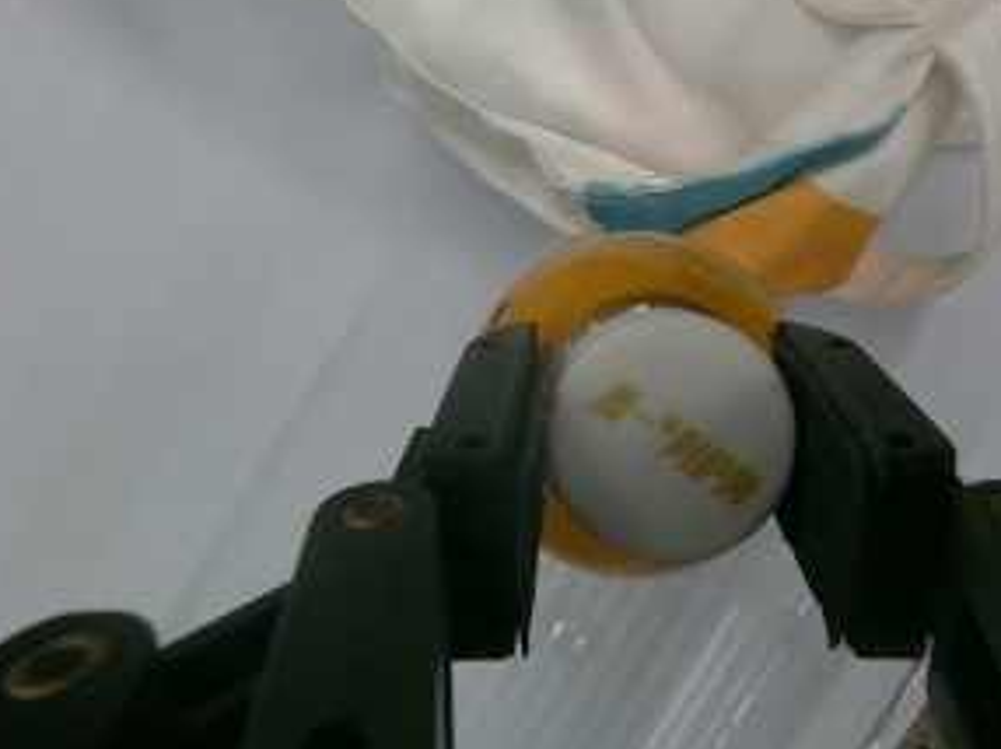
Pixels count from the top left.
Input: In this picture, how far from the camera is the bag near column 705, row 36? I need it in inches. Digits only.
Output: 11.6
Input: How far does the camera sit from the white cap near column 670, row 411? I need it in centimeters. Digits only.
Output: 9.1
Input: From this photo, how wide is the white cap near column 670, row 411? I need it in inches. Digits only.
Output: 1.2
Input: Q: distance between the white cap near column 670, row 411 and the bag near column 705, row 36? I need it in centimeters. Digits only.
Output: 24.1
